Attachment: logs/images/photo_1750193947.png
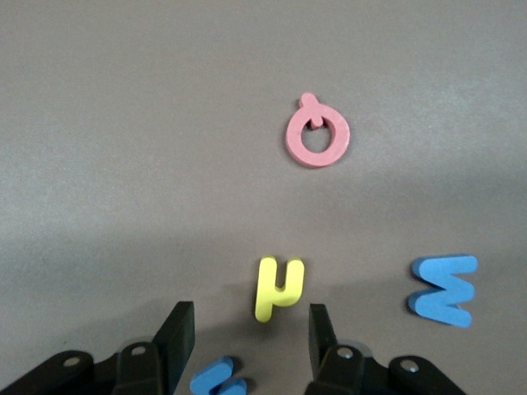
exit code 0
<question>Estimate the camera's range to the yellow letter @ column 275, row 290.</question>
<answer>7.1 inches</answer>
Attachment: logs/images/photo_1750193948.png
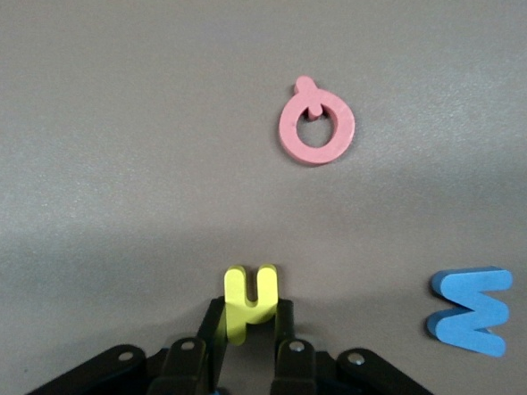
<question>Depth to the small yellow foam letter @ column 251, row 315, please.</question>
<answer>5.8 inches</answer>
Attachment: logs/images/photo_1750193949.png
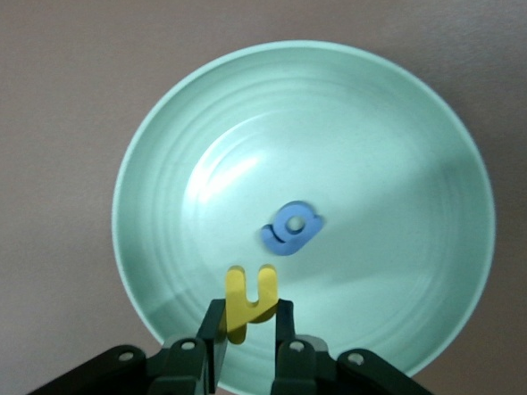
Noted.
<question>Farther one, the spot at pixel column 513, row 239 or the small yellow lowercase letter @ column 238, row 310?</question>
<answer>The spot at pixel column 513, row 239</answer>
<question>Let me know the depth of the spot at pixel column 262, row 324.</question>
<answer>8.5 inches</answer>
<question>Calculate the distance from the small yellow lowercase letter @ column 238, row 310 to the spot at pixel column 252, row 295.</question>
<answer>2.5 inches</answer>
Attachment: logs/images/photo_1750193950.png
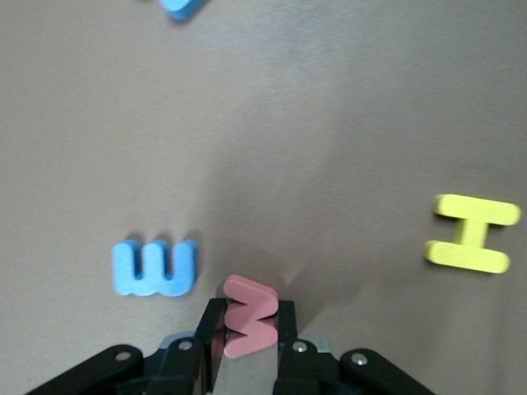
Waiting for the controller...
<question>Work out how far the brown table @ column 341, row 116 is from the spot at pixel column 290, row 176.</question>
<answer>1.3 inches</answer>
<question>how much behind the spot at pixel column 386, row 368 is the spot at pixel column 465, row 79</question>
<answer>1.5 inches</answer>
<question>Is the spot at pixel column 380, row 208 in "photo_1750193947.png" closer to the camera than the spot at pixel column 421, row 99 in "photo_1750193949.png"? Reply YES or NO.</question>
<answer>NO</answer>
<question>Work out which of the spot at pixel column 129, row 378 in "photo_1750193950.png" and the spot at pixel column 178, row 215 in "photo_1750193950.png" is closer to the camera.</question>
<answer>The spot at pixel column 129, row 378 in "photo_1750193950.png"</answer>
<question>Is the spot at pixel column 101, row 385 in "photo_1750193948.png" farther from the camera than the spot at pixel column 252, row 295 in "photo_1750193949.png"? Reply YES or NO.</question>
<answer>NO</answer>
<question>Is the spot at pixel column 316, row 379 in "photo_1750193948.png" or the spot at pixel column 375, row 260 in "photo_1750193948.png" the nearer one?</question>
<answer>The spot at pixel column 316, row 379 in "photo_1750193948.png"</answer>
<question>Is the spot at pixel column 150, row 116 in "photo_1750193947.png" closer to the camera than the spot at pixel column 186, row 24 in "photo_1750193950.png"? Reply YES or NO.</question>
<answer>NO</answer>
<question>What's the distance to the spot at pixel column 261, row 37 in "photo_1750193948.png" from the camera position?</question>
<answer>6.2 inches</answer>
